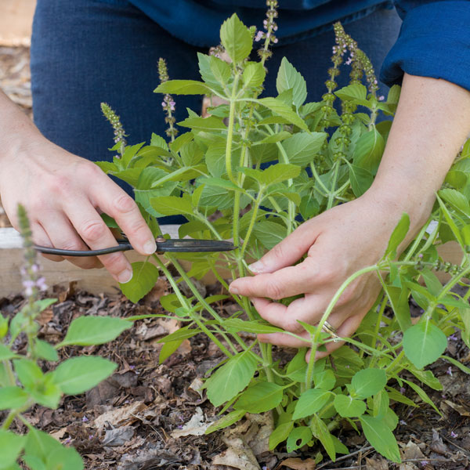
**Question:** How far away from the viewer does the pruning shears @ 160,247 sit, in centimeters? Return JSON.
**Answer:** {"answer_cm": 74.0}

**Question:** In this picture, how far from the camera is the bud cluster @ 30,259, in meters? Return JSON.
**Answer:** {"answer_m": 0.481}

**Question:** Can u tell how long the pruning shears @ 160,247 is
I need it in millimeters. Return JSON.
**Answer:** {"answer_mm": 188}

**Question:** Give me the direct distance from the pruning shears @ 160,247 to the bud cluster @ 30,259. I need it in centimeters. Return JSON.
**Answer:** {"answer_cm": 26.5}

